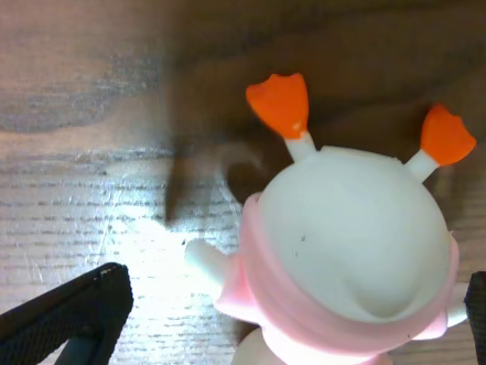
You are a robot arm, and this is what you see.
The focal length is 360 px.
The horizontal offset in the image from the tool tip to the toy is 0.9 centimeters right.
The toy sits 7.4 centimeters from the camera.
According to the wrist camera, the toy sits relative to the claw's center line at 1.9 centimeters up.
